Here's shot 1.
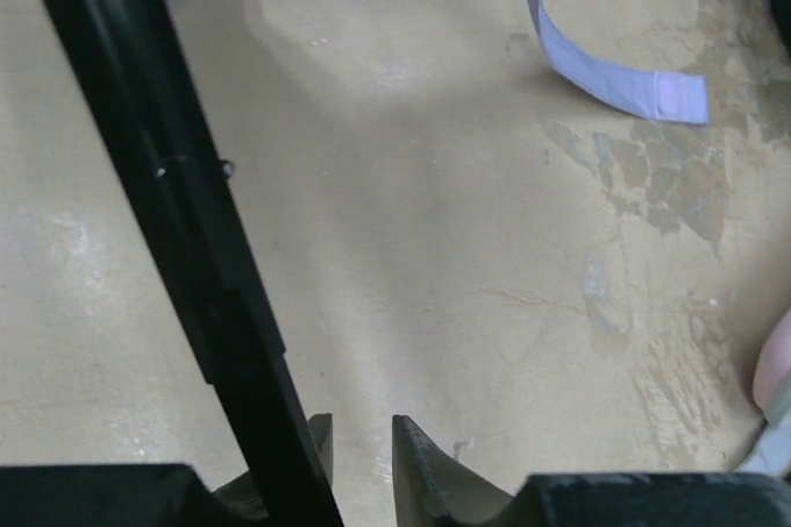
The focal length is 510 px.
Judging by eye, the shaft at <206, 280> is 0.059 meters from the camera.
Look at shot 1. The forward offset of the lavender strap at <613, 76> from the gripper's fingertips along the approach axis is 0.203 meters.
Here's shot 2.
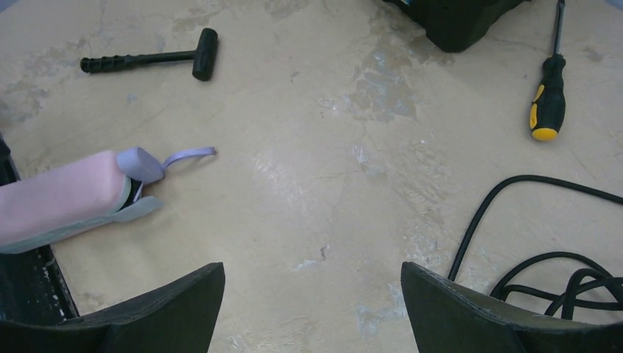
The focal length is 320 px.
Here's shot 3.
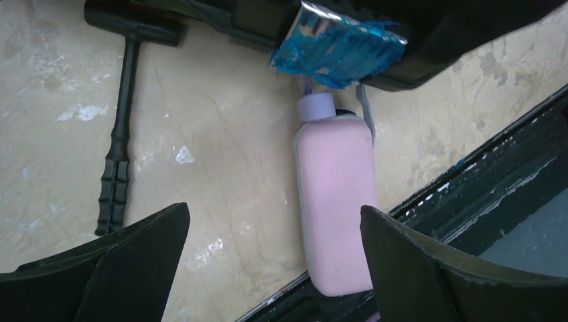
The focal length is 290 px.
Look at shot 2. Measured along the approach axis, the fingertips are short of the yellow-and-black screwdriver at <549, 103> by 0.204 meters.
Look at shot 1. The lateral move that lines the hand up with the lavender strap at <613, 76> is 0.142 meters to the right.
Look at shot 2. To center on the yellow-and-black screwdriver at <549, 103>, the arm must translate right.
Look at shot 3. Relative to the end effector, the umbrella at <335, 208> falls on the right.
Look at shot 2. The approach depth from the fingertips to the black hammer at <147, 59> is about 0.358 meters.
